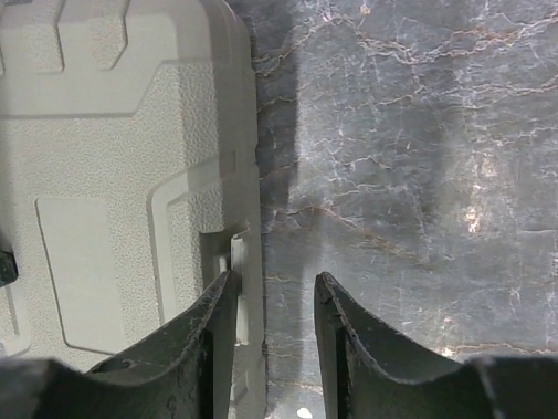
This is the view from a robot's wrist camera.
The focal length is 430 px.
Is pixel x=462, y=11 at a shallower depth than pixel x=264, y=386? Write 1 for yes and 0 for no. 1
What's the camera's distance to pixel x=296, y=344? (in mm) 200 mm
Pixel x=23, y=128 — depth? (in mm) 159 mm
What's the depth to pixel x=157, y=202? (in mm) 149 mm
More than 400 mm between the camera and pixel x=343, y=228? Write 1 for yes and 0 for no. 0
